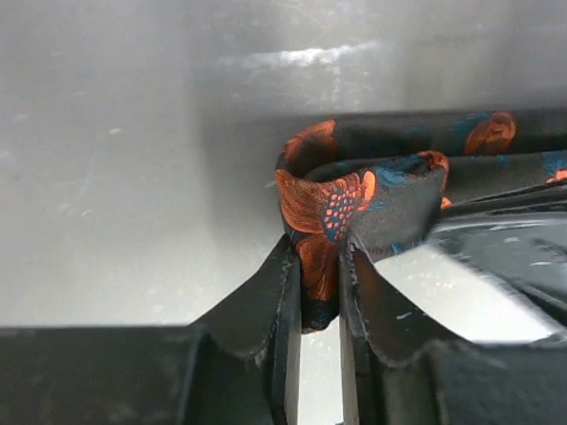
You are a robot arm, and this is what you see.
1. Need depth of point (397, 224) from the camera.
149mm
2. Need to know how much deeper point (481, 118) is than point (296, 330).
61mm
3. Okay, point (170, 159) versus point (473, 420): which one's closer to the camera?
point (473, 420)
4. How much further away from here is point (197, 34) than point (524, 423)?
97mm
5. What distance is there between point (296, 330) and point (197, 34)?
80mm
